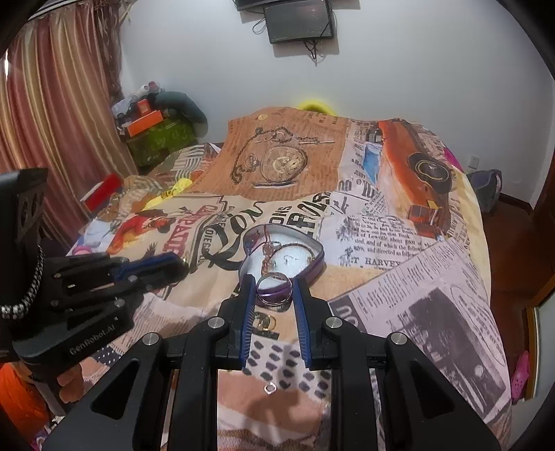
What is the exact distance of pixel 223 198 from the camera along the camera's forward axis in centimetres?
51.9

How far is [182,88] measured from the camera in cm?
140.1

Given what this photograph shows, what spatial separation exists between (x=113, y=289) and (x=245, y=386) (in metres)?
0.14

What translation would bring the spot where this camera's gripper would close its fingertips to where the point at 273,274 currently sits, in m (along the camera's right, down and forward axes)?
(0.002, 0.013, 0.103)

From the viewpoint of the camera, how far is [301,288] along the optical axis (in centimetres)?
10.3

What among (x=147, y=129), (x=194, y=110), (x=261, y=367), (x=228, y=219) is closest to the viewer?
(x=261, y=367)

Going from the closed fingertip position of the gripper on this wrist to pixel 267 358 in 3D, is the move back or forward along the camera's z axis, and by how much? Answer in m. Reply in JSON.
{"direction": "forward", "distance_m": 0.051}

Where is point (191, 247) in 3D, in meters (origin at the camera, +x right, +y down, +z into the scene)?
(-0.124, 0.028, 0.321)

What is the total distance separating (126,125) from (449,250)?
1.87 meters

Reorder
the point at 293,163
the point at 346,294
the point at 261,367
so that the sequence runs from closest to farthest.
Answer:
the point at 261,367
the point at 346,294
the point at 293,163

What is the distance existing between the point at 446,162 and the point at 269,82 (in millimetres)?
1212

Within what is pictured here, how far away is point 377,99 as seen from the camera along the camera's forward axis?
1020mm

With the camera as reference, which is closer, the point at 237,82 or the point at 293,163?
the point at 293,163

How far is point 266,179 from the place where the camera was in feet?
1.78

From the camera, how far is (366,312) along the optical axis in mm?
197

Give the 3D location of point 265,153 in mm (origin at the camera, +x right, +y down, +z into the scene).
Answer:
(-15, -215, 579)

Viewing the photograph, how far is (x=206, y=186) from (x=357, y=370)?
0.58 metres

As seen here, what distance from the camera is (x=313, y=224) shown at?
11.70 inches

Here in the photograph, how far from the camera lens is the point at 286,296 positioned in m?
0.22

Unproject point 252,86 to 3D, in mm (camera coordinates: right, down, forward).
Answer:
(-124, -992, 1254)

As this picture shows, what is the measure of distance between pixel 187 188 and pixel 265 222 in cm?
35.5

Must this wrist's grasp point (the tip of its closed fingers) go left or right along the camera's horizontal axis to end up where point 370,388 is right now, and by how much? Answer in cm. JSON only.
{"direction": "right", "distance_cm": 2.8}

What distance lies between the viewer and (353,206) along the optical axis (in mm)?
395

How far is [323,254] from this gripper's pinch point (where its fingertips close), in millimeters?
123

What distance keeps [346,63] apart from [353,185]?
1.05 meters

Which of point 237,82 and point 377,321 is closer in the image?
point 377,321

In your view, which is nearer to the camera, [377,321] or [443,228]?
[377,321]
